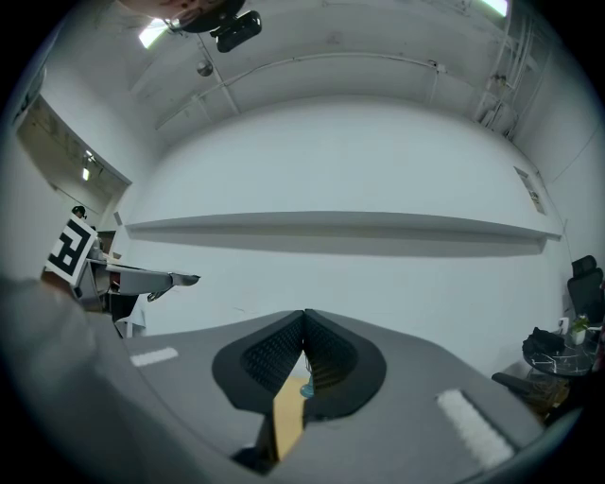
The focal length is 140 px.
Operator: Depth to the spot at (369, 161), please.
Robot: Somewhere near 68.7 centimeters.
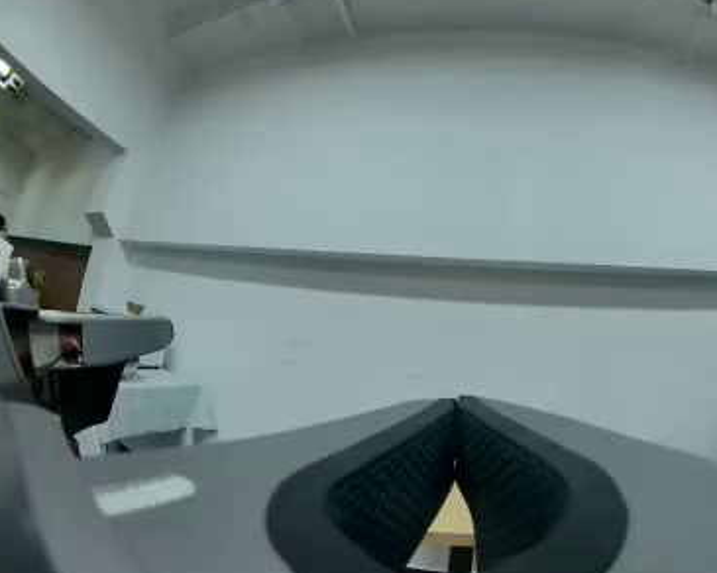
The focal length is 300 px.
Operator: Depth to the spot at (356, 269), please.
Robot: Somewhere near 144.5 centimeters.
